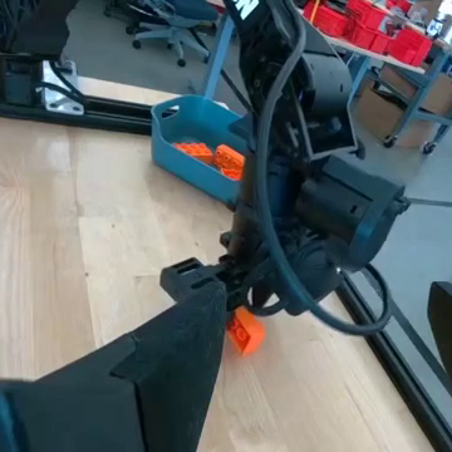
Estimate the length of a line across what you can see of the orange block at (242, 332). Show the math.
Physical size ≈ 3.2 cm
Edge pixels: (234, 341), (256, 319)
Size in the image = √((256 - 234)² + (341 - 319)²) = 31 px
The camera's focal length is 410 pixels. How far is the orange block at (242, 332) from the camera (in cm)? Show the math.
Distance from the camera = focal length × physical size / size in the image = 410 × 3.2 / 31 = 42.3 cm
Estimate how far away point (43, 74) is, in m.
0.569
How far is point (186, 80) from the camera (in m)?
3.092
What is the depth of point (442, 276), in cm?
241.1
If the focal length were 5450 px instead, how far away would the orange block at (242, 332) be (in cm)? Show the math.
Distance from the camera = focal length × physical size / size in the image = 5450 × 3.2 / 31 = 562.6 cm
